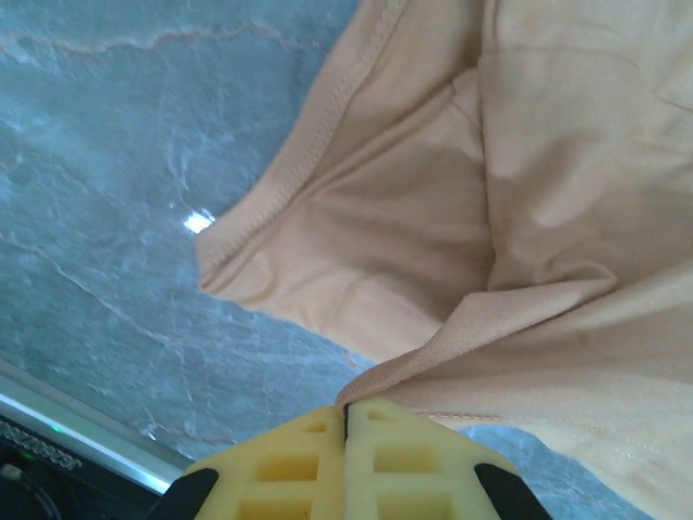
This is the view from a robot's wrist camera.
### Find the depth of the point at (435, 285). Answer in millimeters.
153 millimeters

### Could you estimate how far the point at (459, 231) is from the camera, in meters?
0.148 meters

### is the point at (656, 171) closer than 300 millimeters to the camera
Yes

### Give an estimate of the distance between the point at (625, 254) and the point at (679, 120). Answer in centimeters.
4.4 centimeters

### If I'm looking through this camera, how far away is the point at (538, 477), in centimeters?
18.4 centimeters

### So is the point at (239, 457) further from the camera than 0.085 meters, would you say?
No

